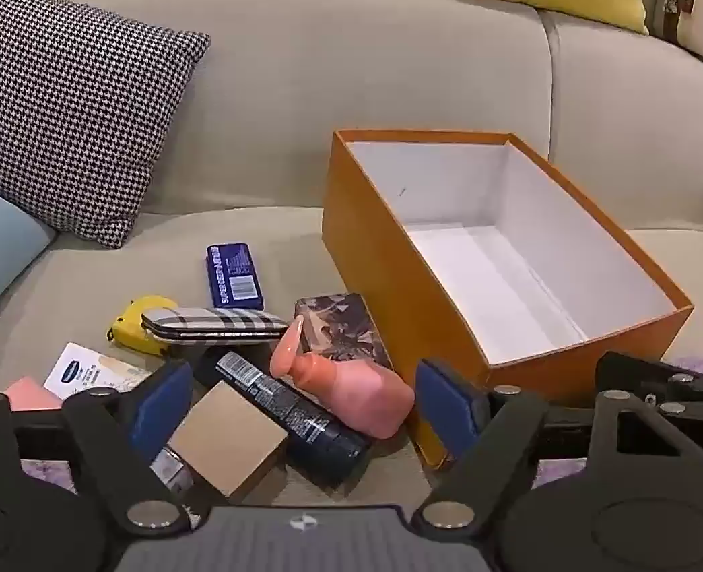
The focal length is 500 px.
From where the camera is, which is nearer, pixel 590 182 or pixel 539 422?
pixel 539 422

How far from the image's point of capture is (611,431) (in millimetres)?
80

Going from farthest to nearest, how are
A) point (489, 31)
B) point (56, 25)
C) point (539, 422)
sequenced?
point (489, 31) → point (56, 25) → point (539, 422)

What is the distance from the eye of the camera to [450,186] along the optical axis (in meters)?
0.513

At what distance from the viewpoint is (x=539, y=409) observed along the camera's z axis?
9.2cm

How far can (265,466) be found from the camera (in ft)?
0.937

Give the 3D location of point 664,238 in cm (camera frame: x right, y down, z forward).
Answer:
(46.1, -6.0, 62.4)

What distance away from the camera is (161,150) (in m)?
0.467

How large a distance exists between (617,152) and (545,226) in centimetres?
26.2

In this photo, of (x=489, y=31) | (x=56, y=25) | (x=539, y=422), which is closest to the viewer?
(x=539, y=422)

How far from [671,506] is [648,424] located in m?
0.027

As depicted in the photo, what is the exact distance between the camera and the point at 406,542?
5.7 cm

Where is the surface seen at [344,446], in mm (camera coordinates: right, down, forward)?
(-3, 100, 301)

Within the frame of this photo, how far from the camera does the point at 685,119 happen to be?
2.003 feet

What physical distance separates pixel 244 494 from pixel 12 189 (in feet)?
1.197

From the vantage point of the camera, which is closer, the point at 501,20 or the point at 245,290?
the point at 245,290

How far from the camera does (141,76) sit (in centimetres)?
41.9

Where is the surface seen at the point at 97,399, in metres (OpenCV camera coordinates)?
(-0.050, 0.024, 0.090)

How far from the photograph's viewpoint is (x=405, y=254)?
0.329 meters

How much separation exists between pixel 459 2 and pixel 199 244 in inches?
16.98

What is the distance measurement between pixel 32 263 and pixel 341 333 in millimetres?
302

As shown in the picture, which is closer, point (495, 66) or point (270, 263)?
point (270, 263)

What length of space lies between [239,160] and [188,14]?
0.594 feet
